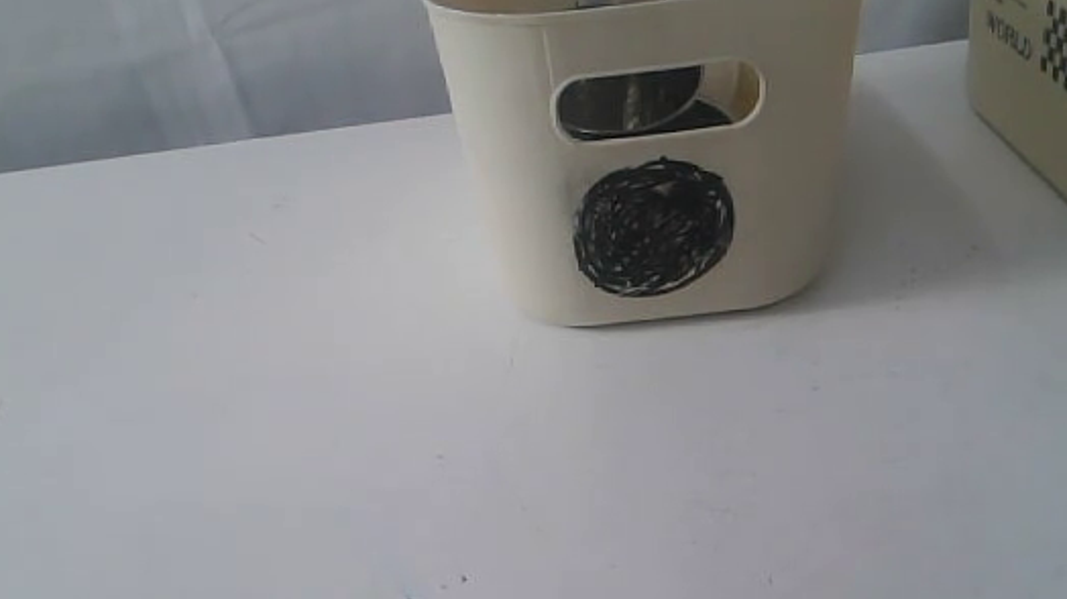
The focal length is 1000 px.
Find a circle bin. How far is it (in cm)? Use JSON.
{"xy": [503, 212], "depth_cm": 39.4}
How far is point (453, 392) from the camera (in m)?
0.416
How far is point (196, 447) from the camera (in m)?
0.404
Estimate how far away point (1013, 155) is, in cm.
53.8
